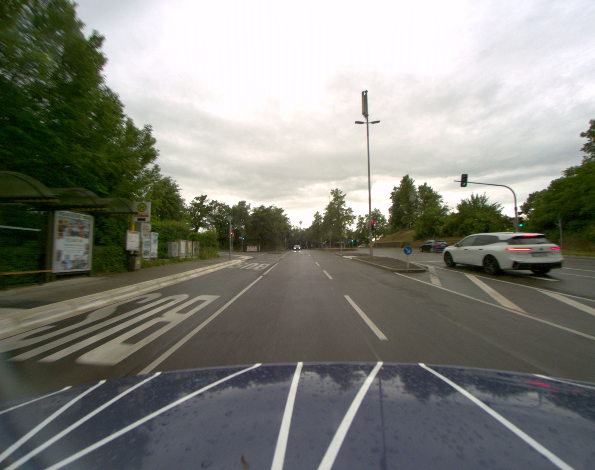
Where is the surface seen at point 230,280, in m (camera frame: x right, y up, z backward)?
(-2.92, -2.03, -10.37)

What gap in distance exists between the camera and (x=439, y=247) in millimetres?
25362

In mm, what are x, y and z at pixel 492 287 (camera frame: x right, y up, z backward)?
(6285, -1713, -7467)

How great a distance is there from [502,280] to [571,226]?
18963mm

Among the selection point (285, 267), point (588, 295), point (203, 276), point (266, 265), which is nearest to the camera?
point (588, 295)

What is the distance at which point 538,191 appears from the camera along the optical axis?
4125cm

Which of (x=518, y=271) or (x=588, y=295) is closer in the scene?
(x=588, y=295)

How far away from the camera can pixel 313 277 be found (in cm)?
1121

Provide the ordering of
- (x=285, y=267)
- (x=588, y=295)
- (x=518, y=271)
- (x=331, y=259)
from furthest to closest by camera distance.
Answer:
(x=331, y=259) → (x=285, y=267) → (x=518, y=271) → (x=588, y=295)

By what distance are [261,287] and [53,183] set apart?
7706mm

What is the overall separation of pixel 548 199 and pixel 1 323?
37.3 metres

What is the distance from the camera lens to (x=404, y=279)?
9.40 m

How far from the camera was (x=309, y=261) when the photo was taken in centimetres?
2034

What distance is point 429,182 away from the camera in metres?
64.4

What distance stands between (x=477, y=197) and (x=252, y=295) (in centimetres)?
3658

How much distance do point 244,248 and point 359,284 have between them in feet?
138

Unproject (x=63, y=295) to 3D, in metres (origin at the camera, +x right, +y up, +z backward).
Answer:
(-6.33, -1.65, -6.43)

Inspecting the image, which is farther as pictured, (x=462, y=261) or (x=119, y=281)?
(x=462, y=261)

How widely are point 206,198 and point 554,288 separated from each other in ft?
159

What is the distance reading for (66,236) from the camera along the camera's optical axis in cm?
788

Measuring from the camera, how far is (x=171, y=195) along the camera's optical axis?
22166mm

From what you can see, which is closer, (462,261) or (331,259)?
(462,261)

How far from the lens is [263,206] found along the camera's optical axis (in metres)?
53.3
